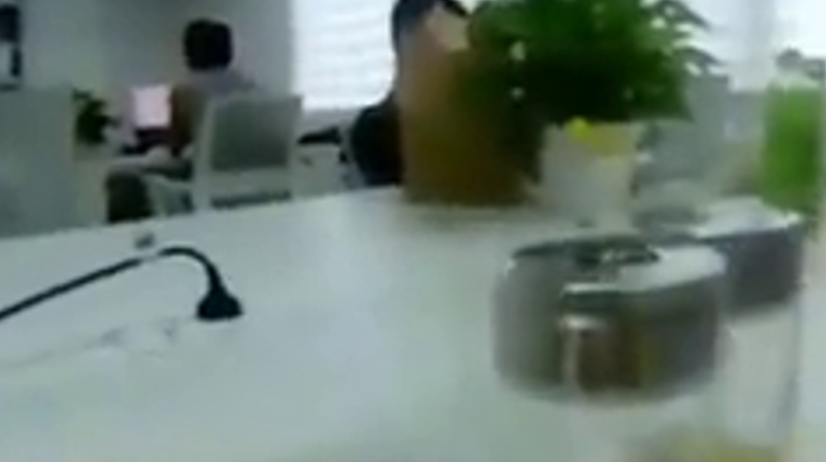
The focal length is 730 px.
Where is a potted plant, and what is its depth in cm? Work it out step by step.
Location: (593, 57)
Opposite edges: (482, 10), (648, 121)
Span in pixels = √((648 - 482)² + (121 - 10)²) = 200 px
Physical span ≈ 29.0 cm
Distance from the camera = focal length × physical span / span in pixels = 730 × 29.0 / 200 = 105.8 cm
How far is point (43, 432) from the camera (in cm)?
32.7
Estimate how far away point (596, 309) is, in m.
0.145
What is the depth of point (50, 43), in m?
4.595
